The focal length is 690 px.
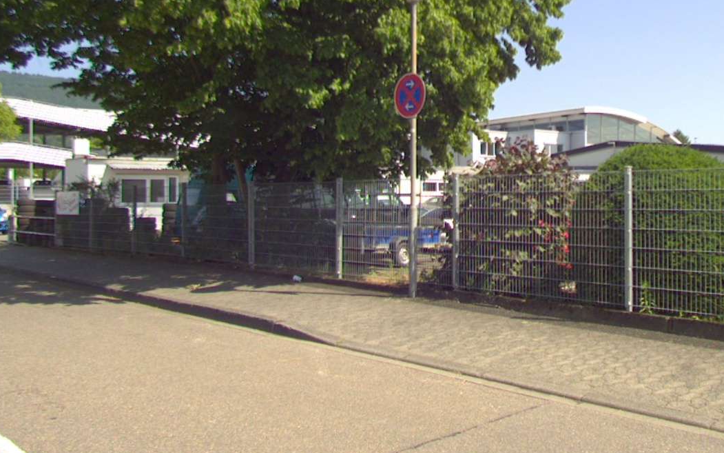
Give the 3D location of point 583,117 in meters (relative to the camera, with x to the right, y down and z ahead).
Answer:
(23.28, -11.00, 69.07)

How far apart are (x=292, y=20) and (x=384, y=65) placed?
5.81 ft

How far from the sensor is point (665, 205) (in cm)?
697

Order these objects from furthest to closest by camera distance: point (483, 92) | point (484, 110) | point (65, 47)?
point (65, 47)
point (484, 110)
point (483, 92)

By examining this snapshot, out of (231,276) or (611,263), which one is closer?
(611,263)

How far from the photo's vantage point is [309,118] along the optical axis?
14107 mm

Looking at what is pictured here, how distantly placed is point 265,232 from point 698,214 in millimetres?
9528

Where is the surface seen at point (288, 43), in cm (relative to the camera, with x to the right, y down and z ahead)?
(-115, -287, 1119)

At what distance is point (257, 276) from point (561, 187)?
5.03 m

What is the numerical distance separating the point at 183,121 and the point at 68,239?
31.3ft

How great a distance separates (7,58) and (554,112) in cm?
6525

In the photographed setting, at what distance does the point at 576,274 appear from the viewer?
9.67 meters

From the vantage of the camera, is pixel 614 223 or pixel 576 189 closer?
pixel 614 223

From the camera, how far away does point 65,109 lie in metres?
53.8

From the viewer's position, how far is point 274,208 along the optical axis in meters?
14.8

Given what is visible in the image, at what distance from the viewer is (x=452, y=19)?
9.81m

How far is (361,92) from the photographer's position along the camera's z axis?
10.7m

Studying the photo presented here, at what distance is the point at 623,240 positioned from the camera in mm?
7251

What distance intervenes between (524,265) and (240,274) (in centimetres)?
456

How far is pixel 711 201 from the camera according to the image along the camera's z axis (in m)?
6.80

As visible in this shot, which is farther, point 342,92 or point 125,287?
point 342,92

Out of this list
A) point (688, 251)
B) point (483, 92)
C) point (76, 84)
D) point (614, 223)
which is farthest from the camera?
point (76, 84)

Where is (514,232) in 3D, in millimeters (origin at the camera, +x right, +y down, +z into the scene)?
(1912, 77, 8432)
